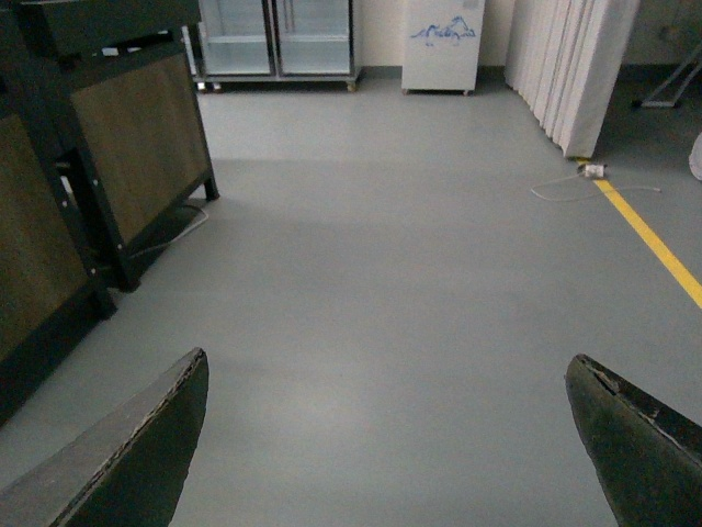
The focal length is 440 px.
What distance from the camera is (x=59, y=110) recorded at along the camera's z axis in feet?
3.25

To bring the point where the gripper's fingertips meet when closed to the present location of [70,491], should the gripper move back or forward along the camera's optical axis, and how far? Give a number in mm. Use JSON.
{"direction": "back", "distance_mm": 40}

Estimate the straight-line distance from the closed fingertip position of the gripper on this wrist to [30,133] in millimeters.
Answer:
1114

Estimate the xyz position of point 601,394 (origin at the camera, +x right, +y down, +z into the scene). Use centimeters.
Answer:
(5.0, 2.5, 8.7)

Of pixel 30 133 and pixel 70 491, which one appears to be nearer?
pixel 70 491

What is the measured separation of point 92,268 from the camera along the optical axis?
3.632 ft

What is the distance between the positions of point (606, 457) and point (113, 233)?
1.28 m

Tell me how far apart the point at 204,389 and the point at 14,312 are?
1.04m

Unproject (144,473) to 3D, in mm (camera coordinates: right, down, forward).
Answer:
(-35, 35, 74)

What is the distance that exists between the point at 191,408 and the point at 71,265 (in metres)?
1.15

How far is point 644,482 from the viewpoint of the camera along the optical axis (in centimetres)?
7.7

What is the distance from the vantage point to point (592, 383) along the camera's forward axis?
9.0 cm

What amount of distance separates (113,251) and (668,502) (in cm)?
129.9

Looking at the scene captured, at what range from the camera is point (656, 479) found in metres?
0.07

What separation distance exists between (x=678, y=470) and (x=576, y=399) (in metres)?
0.03

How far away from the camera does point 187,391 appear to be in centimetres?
8.6

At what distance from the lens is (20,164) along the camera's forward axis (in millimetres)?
900

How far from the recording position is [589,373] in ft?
0.30

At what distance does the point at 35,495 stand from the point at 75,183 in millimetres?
1231

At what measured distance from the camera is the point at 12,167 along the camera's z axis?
88.4 cm

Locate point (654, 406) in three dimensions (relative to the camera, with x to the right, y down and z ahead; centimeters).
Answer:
(5.5, 2.5, 7.8)
